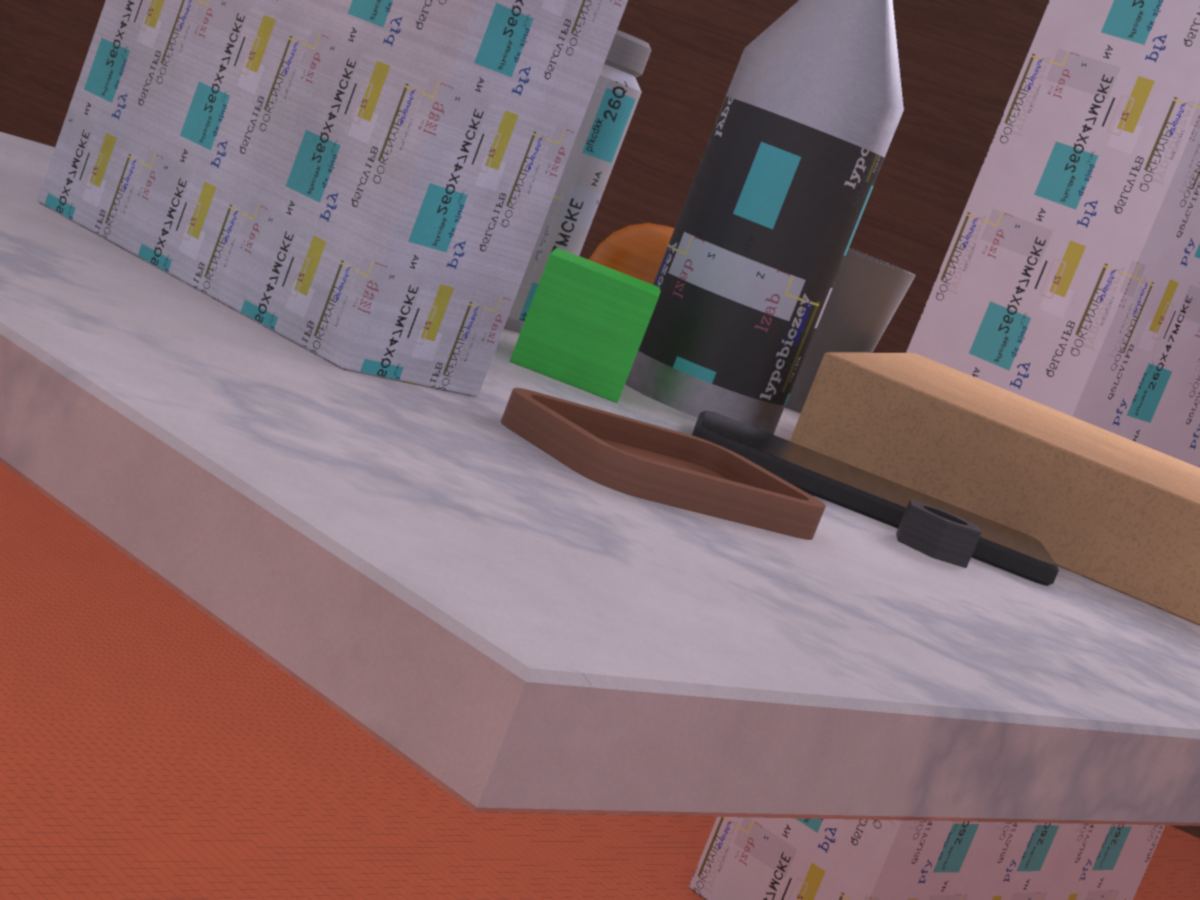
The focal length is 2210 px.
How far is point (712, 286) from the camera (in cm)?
88.4
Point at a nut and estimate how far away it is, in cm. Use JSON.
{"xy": [938, 533], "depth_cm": 75.4}
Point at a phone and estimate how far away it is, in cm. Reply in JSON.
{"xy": [871, 493], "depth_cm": 79.4}
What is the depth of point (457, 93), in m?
0.659
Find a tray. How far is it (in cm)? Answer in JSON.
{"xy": [656, 476], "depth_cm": 64.7}
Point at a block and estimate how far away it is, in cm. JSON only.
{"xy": [585, 324], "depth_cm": 83.4}
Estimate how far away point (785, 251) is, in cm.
88.0
